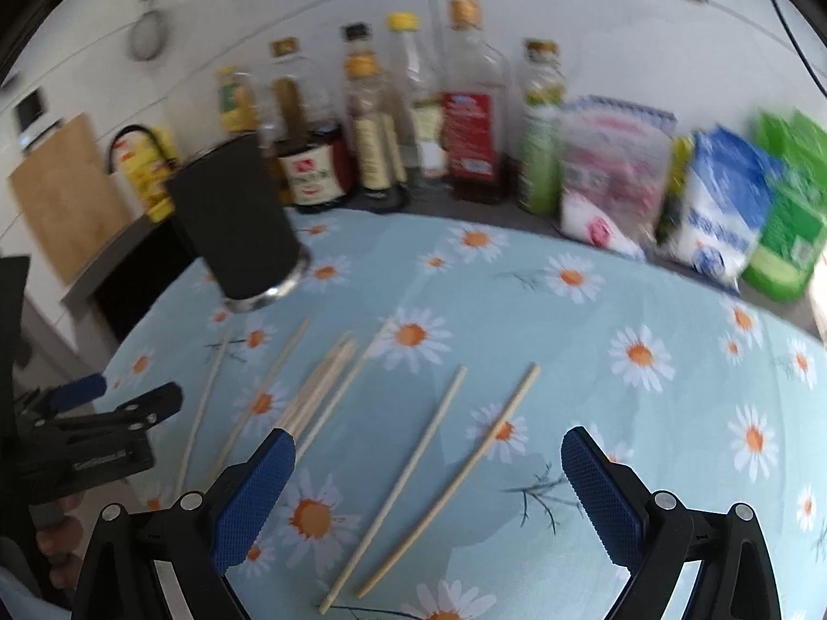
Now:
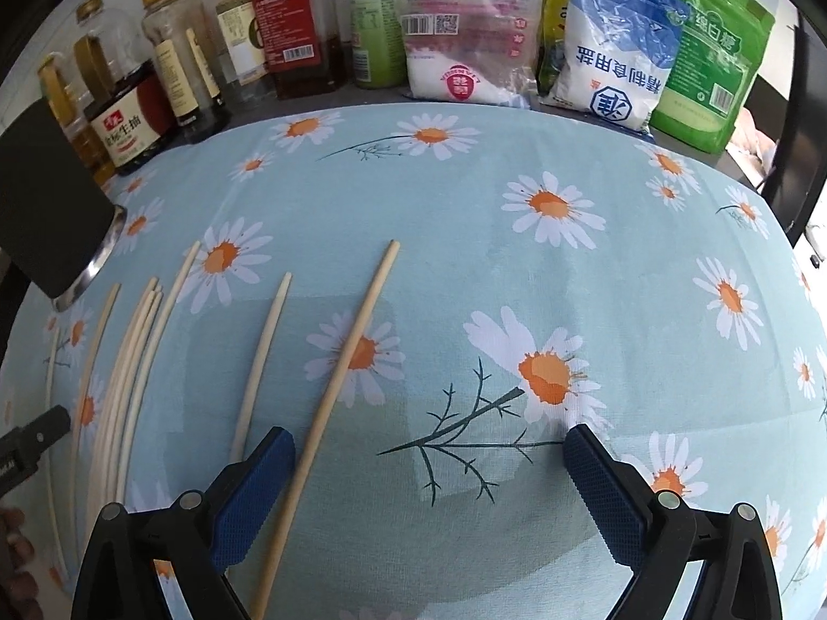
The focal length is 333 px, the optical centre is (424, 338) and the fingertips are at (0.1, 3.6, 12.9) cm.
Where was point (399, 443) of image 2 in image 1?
[512, 488]
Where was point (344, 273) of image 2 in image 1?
[500, 377]
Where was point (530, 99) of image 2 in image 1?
[648, 253]
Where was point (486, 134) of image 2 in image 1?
[609, 284]
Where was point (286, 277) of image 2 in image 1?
[463, 369]
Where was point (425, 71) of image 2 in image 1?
[574, 216]
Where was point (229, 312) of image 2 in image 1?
[415, 378]
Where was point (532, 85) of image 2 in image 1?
[651, 241]
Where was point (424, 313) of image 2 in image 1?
[544, 415]
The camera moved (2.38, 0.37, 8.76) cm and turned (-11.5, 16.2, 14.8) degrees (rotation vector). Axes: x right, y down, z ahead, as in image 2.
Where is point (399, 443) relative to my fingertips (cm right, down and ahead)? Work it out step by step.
Match in image 1: (512, 488)
Lens distortion: too large to triangulate
Depth ≈ 11.4 cm
Right of the camera = (x − centre x) × depth ÷ focal length = (399 − 424) × 11.4 ÷ 333 = -0.9 cm
Down from the camera = (y − centre y) × depth ÷ focal length = (443 − 338) × 11.4 ÷ 333 = 3.6 cm
Offset = (right, down, depth) − fingertips = (-0.9, 3.6, 11.4) − (0.1, 3.6, 12.9) = (-1.0, 0.0, -1.5) cm
Between the fingers? yes
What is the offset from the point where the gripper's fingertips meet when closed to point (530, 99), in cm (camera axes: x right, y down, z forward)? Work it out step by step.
Match in image 1: (648, 253)
Lens distortion: too large to triangulate
Depth ≈ 20.6 cm
Right of the camera ≈ 8.6 cm
Down from the camera ≈ -19.3 cm
Offset = (right, down, depth) − fingertips = (8.6, -19.3, 20.6) − (0.1, 3.6, 12.9) = (8.5, -22.9, 7.7) cm
Between the fingers? no
